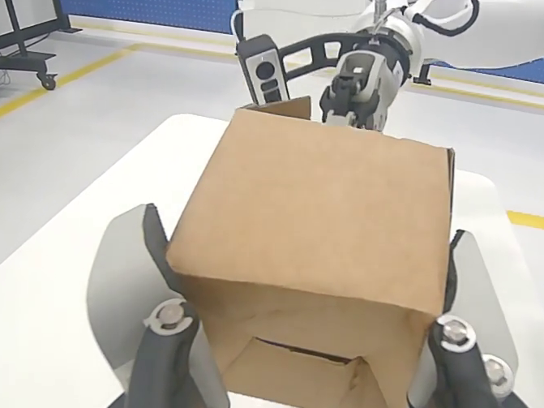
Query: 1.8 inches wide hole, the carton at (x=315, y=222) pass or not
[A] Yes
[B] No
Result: B
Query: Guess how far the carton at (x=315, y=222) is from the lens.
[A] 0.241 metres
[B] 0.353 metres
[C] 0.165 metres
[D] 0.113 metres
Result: D
